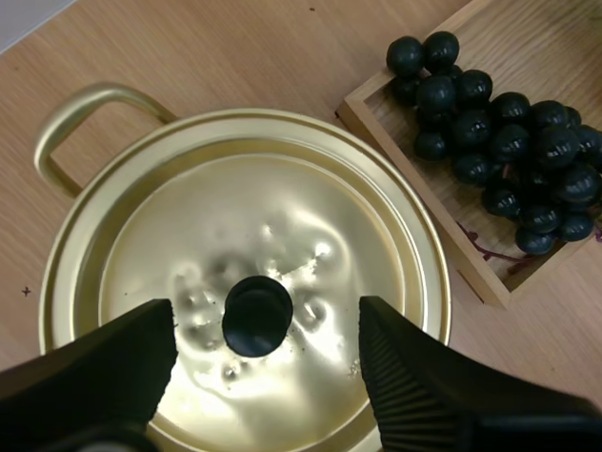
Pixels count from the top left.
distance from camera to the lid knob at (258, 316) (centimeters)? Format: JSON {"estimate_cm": 13.0}
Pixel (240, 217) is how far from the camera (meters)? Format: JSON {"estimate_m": 0.158}
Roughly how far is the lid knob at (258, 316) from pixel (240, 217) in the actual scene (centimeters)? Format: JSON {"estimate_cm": 4.6}
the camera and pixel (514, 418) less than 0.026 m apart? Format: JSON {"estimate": false}
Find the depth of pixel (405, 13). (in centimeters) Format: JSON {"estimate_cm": 23.9}
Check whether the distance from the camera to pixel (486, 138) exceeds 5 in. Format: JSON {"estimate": true}
